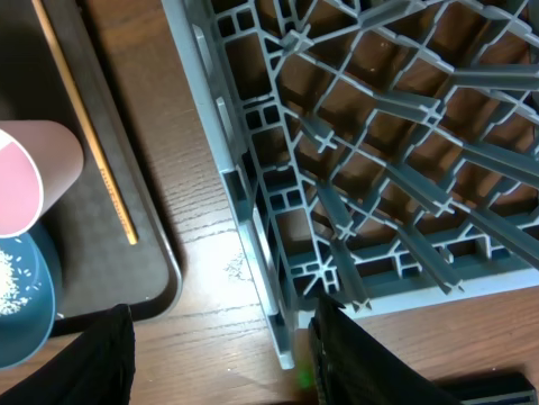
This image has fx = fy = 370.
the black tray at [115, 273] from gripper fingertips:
270mm
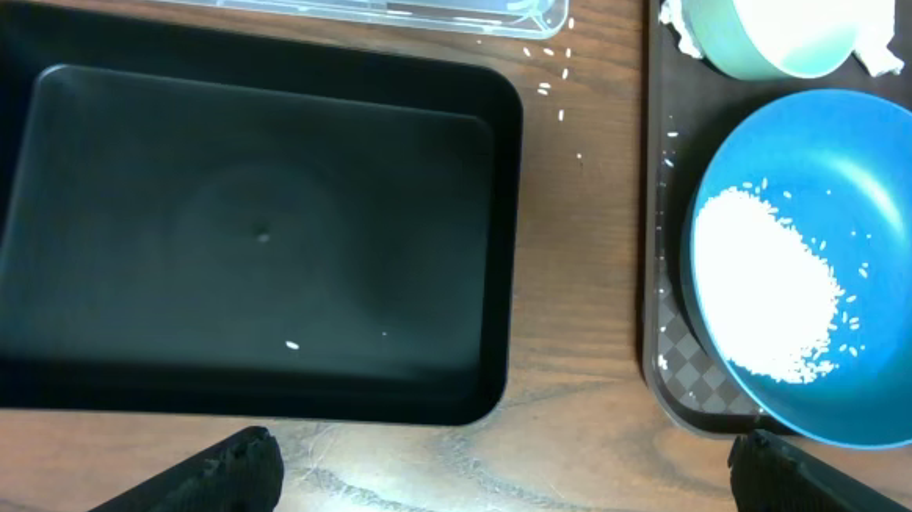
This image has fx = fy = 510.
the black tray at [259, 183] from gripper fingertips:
240mm
